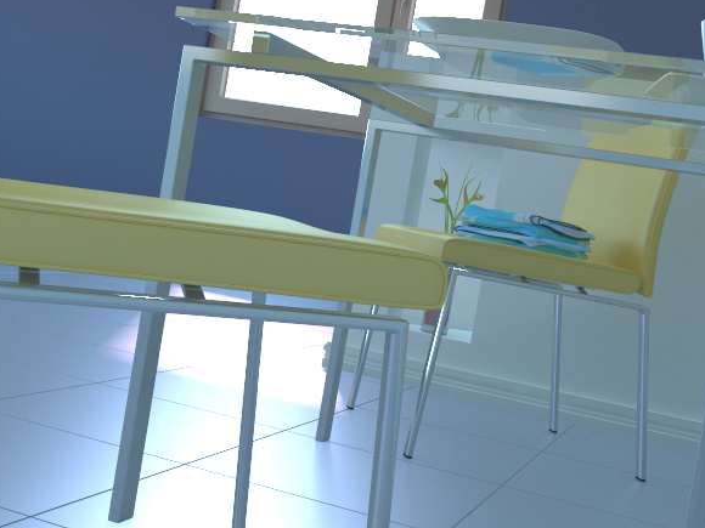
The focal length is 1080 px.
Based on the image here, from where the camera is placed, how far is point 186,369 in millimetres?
2304

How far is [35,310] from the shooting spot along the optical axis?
2797 millimetres

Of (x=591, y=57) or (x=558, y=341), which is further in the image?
(x=558, y=341)

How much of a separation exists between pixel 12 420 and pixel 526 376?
1274 mm

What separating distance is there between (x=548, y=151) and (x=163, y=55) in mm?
3965

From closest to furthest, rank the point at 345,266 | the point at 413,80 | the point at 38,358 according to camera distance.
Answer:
the point at 345,266, the point at 413,80, the point at 38,358

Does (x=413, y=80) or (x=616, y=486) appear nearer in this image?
(x=413, y=80)

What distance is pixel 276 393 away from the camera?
2.20 metres

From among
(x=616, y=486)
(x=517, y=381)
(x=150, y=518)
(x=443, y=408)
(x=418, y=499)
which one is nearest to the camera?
(x=150, y=518)

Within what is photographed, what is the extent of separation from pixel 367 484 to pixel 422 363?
3.27 feet

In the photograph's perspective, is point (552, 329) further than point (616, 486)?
Yes

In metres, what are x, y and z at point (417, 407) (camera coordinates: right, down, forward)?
(0.11, 0.24, 1.82)

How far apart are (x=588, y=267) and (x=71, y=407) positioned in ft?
2.99

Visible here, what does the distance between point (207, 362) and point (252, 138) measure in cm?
287

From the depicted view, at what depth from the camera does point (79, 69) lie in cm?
553

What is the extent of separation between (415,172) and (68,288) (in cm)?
197

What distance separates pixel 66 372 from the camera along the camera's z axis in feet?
6.76

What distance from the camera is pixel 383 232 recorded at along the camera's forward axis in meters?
2.12

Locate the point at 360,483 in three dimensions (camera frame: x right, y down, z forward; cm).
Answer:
(1, 33, 160)

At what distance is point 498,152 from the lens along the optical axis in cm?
290

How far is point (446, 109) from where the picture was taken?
5.57 ft

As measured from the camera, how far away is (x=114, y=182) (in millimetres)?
5455

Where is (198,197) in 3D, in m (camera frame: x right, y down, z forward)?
(-0.76, -0.33, 5.29)
